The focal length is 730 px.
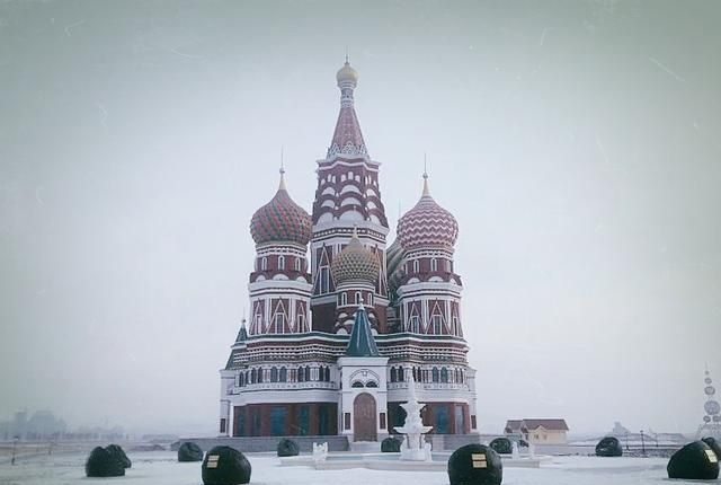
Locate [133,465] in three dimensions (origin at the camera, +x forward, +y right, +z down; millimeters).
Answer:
(23641, -7381, 7235)

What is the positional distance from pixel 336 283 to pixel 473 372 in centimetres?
1058

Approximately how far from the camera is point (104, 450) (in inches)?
726

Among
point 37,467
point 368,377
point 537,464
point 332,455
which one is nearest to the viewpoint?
point 37,467

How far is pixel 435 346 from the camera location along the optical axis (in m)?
41.7

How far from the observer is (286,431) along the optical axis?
38.6 metres

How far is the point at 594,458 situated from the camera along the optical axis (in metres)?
28.6

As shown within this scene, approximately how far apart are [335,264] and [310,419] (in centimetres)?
936

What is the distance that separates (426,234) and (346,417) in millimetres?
13039

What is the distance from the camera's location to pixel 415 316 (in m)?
44.0

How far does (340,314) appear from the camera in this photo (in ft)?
140

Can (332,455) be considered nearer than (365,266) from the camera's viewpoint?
Yes

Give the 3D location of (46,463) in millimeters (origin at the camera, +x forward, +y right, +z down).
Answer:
(19047, -8219, 5770)

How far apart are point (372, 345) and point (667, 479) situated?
23.2 meters

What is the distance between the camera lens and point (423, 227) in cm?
4509

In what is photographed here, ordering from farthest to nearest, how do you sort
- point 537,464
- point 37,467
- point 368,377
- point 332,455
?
point 368,377, point 332,455, point 537,464, point 37,467

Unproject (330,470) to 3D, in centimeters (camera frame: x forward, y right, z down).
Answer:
(2192, -90, 688)

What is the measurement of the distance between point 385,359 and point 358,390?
2.19 meters

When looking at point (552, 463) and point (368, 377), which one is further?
point (368, 377)

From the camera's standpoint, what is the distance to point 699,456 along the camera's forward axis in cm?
1662

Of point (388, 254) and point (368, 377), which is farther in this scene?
point (388, 254)

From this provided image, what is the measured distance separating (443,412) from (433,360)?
2.94 meters

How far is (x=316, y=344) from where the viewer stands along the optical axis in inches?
1578
